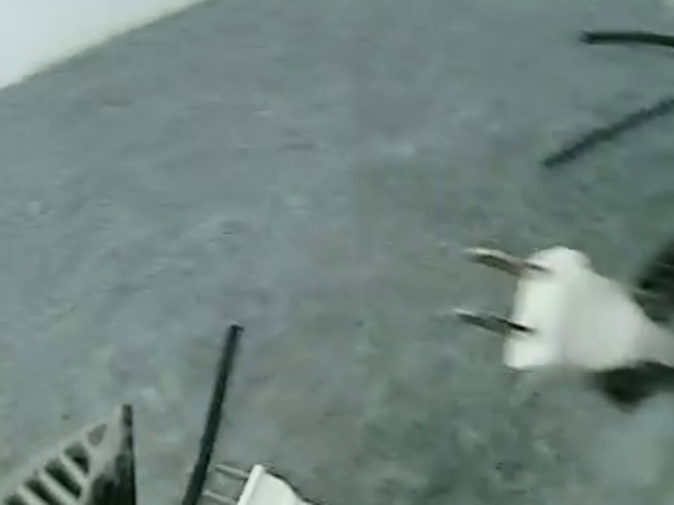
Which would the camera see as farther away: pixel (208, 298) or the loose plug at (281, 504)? pixel (208, 298)
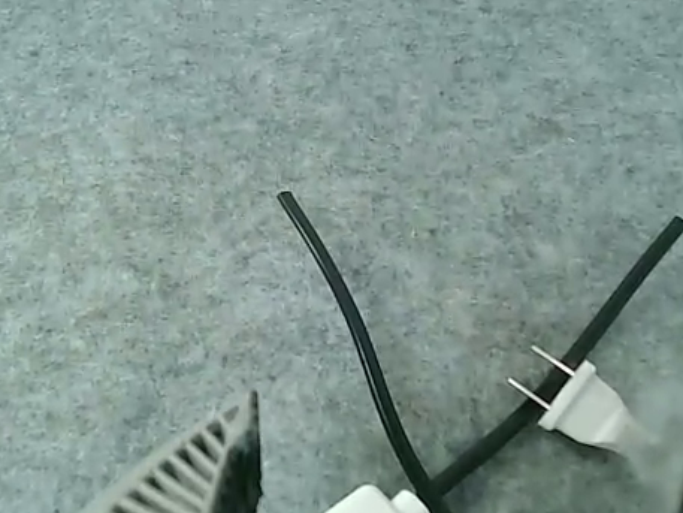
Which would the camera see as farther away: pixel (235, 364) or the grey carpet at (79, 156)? grey carpet at (79, 156)
